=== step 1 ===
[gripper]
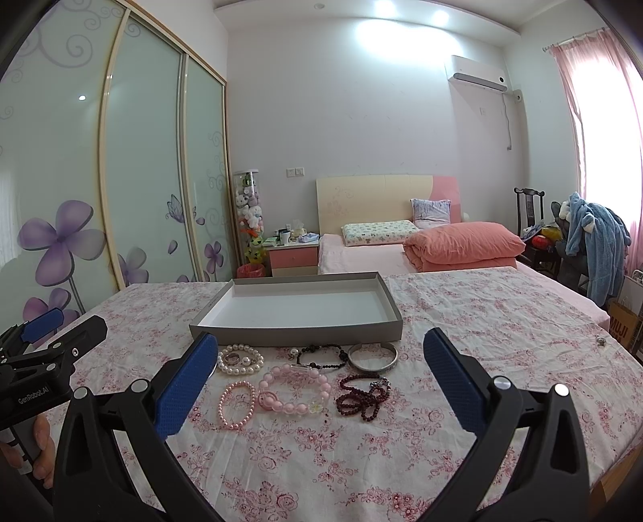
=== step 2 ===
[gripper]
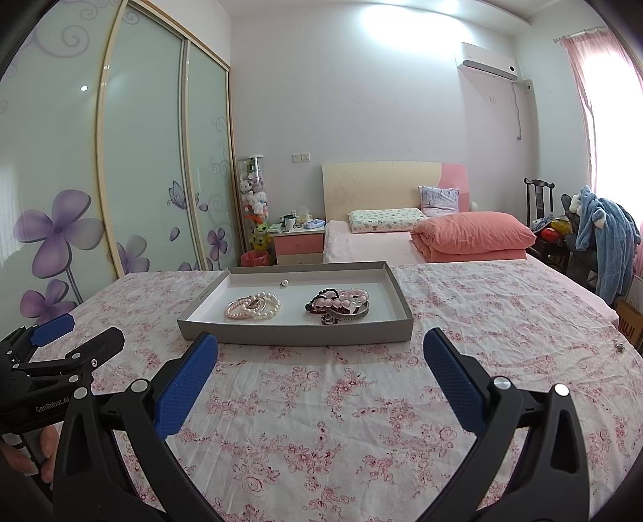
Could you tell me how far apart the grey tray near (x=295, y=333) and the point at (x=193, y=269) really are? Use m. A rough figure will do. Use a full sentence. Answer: Measured point to point, the grey tray near (x=295, y=333) and the point at (x=193, y=269) are 1.6 meters apart.
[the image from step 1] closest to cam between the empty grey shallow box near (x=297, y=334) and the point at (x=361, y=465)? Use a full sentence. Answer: Of the empty grey shallow box near (x=297, y=334) and the point at (x=361, y=465), the lower depth value goes to the point at (x=361, y=465).
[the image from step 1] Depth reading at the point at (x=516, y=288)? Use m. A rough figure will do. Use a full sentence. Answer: The z-distance from the camera to the point at (x=516, y=288) is 0.4 meters.
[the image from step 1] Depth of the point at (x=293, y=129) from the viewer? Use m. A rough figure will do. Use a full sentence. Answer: The point at (x=293, y=129) lies at roughly 2.2 meters from the camera.
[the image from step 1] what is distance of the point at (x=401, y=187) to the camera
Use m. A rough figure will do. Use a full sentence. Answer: From where the picture was taken, the point at (x=401, y=187) is about 2.3 meters away.
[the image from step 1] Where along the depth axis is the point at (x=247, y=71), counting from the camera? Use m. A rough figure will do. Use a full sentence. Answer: The z-distance from the camera to the point at (x=247, y=71) is 2.0 meters.
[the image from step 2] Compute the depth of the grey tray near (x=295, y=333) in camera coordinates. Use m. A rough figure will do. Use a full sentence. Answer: In camera coordinates, the grey tray near (x=295, y=333) has a depth of 0.3 meters.
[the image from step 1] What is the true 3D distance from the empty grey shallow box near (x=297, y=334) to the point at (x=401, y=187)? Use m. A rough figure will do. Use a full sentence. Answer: The distance of the empty grey shallow box near (x=297, y=334) from the point at (x=401, y=187) is about 2.3 meters.
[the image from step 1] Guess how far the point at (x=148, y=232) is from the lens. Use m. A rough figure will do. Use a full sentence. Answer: In camera coordinates, the point at (x=148, y=232) has a depth of 1.2 meters.
